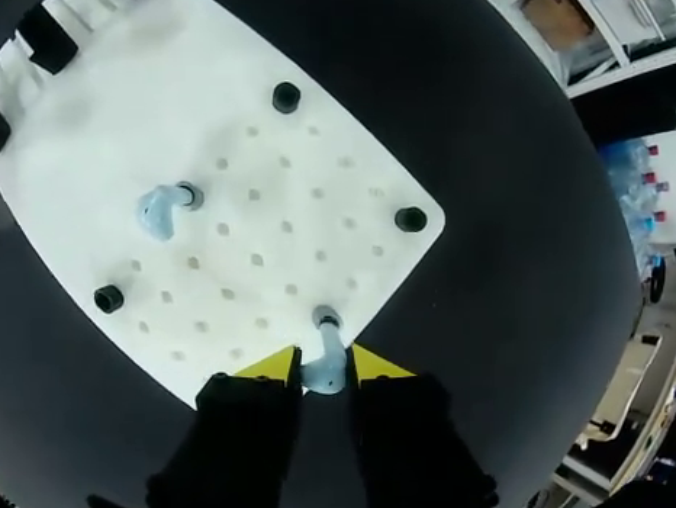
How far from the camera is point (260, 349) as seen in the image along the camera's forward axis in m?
0.13

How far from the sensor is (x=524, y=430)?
8.05 inches

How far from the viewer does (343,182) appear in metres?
0.14

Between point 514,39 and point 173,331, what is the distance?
30.3cm

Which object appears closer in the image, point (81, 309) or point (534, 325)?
point (81, 309)

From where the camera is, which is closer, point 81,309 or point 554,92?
point 81,309

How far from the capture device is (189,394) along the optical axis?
0.414 ft

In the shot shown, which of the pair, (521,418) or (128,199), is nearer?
(128,199)

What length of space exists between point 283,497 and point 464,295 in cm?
17.2

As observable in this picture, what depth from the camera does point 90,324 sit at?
0.379ft

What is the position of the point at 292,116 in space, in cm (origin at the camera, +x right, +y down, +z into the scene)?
(-2.1, -6.2, 12.9)

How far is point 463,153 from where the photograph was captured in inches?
6.29

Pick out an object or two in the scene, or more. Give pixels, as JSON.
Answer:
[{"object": "earbud", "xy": [330, 367]}]

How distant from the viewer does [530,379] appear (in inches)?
7.71

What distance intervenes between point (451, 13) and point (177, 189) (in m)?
0.20

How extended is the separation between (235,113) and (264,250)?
0.06 meters

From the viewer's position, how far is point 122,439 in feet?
0.40

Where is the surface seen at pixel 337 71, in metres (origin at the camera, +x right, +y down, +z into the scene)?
(0.000, -0.093, 0.137)
